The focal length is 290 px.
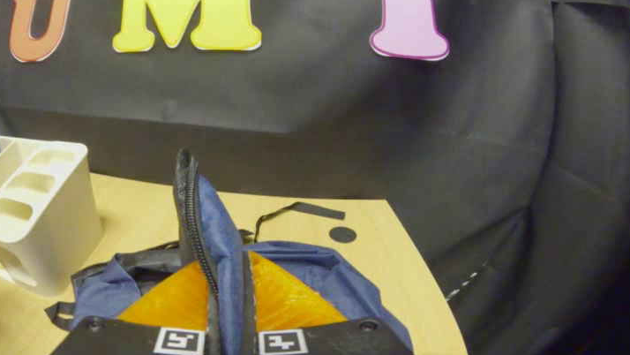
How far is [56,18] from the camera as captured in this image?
14.54 inches

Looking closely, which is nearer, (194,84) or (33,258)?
(33,258)

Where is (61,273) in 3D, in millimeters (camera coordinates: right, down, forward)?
(-329, 180, 251)

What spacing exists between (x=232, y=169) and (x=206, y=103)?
173 mm

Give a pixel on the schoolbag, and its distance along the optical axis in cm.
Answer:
[217, 248], 12.7 cm

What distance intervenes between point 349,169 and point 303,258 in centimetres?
31.1

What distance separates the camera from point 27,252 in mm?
183

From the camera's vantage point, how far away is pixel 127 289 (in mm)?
291

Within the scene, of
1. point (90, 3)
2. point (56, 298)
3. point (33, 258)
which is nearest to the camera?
point (33, 258)

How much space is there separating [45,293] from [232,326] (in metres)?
0.375

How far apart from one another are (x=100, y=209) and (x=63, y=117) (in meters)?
0.322

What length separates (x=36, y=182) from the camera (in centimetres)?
25.7

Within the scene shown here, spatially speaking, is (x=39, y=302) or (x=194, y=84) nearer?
(x=39, y=302)

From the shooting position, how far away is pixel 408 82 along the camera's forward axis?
50.2cm

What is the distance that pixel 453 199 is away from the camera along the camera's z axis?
0.621 metres

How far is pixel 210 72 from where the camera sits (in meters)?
0.492

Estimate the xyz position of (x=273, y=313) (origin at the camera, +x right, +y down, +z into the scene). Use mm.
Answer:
(-11, 58, 93)

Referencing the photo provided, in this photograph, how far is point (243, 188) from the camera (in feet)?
2.079
